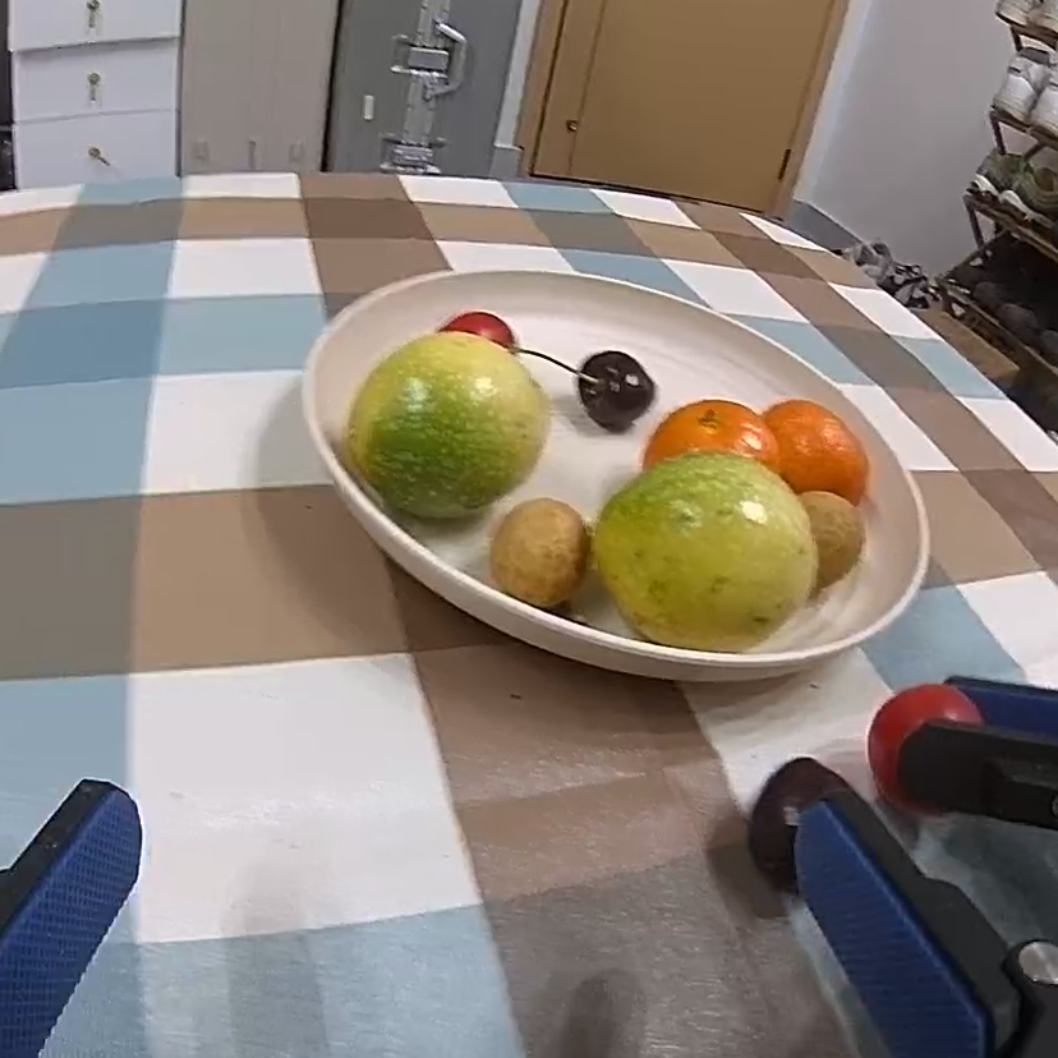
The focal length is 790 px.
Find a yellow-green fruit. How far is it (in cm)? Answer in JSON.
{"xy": [447, 421], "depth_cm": 20.0}
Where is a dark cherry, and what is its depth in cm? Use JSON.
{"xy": [617, 392], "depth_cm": 27.2}
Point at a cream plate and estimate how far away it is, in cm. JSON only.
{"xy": [695, 352], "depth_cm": 32.3}
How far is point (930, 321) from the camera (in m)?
1.469
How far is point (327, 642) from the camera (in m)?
0.199
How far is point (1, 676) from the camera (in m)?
0.171
